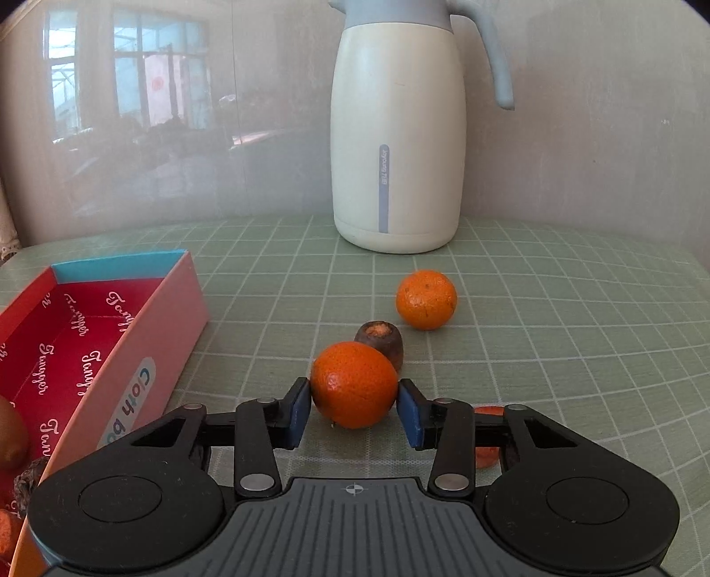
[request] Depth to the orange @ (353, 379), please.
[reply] Somewhere near 12.9 centimetres.
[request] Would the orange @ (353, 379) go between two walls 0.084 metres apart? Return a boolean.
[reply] true
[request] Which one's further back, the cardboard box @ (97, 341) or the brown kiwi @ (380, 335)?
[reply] The cardboard box sits farther back.
